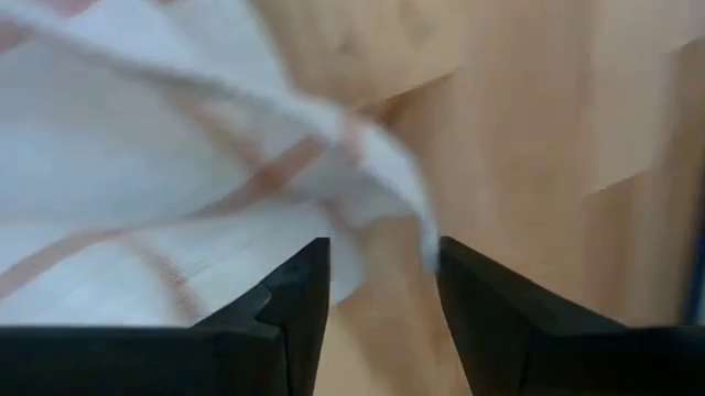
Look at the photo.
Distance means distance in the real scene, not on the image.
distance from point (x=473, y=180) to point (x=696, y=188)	5.3 in
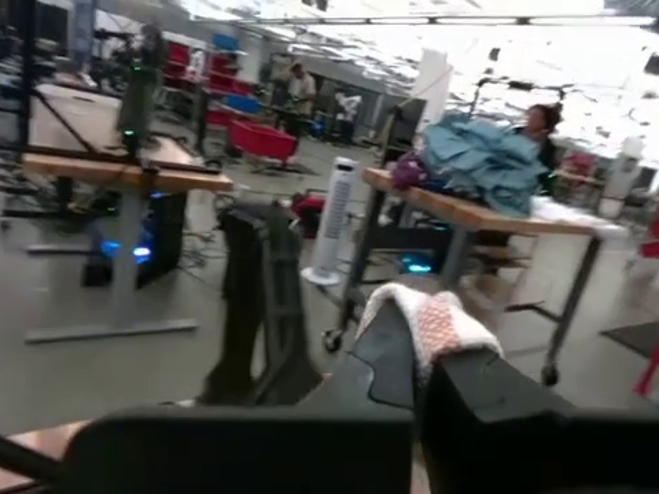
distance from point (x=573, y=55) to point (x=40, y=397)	214.6 in
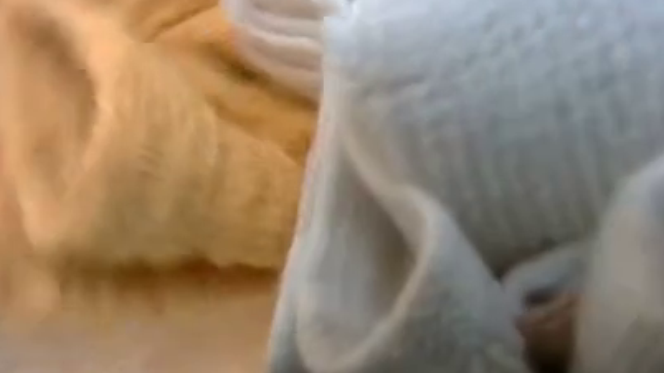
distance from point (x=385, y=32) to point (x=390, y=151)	0.6 in
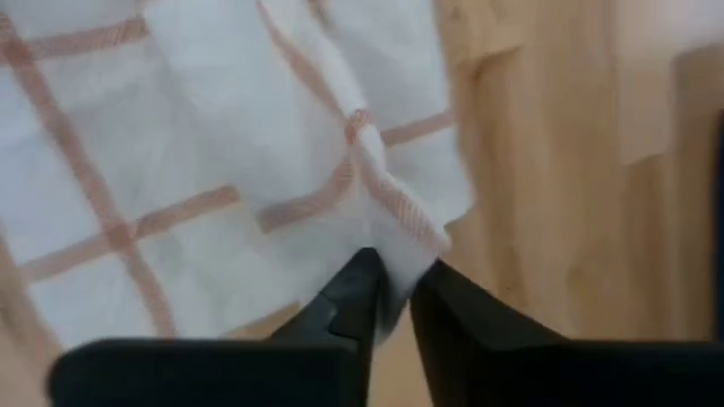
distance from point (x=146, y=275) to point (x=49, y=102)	3.1 in
